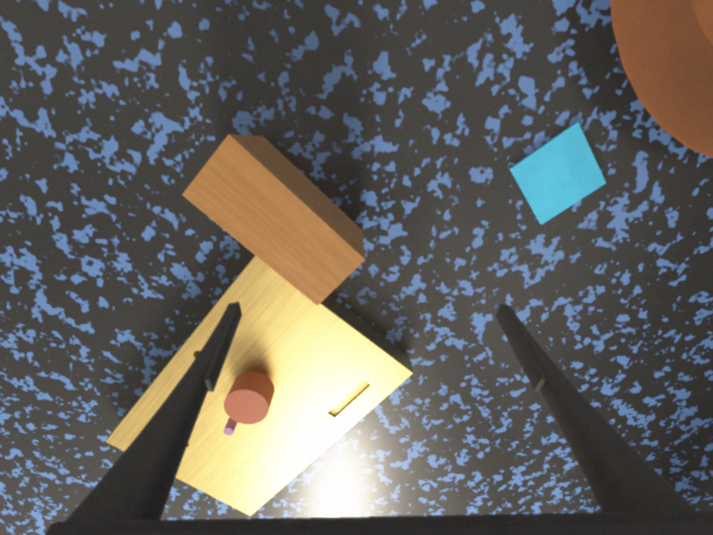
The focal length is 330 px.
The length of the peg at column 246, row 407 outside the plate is 0.02 m.
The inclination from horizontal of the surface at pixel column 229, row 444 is 0 deg.
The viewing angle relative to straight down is 21 deg.
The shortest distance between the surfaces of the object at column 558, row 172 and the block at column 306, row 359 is 0.14 m.
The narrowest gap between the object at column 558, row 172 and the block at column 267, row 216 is 0.10 m.
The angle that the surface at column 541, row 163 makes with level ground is 0 deg.
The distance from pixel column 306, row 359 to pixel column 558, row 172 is 0.21 m.
